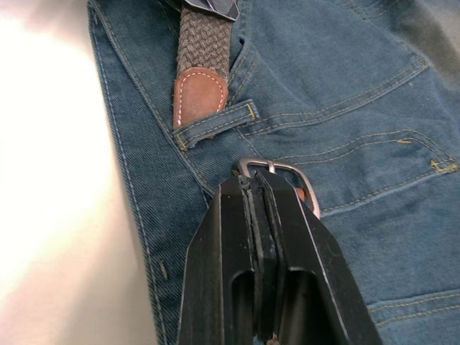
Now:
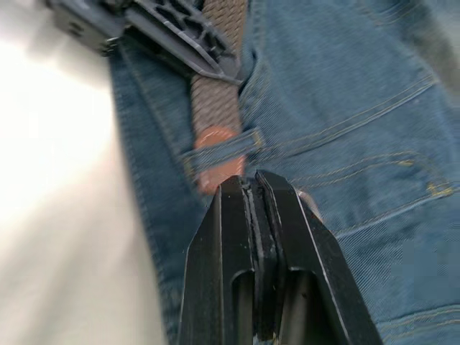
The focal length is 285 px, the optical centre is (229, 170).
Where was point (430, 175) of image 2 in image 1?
[431, 152]
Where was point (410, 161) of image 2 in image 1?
[408, 139]
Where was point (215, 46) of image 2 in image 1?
moved
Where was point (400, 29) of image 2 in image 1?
[389, 19]
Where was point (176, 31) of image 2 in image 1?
moved
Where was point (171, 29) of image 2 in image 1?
moved
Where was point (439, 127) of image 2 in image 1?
[437, 107]
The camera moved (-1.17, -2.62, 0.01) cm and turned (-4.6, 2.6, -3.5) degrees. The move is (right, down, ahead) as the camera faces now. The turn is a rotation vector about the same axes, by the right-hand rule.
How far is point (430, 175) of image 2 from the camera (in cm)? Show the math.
In image 1: (431, 152)
Lens distortion: small
Without the rotation = (431, 152) rotated by (4.6, -2.6, 3.5) degrees = (415, 142)
Parallax in y = 142 - 175 = -33 px
Pixels from centre = 142 - 170 = -28 px
Depth = (focal length × move down - pixels from centre × move ahead) / parallax = (285 × (-2.62) - (-28) × 0.01) / (-33) = (-746.7 - (-0.28)) / (-33) = -746.42 / (-33) = 22.6 cm
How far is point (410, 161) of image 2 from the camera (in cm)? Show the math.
In image 1: (408, 139)
Lens distortion: small
Without the rotation = (408, 139) rotated by (4.6, -2.6, 3.5) degrees = (394, 127)
Parallax in y = 127 - 161 = -34 px
Pixels from centre = 127 - 170 = -43 px
Depth = (focal length × move down - pixels from centre × move ahead) / parallax = (285 × (-2.62) - (-43) × 0.01) / (-34) = (-746.7 - (-0.43)) / (-34) = -746.27 / (-34) = 21.9 cm
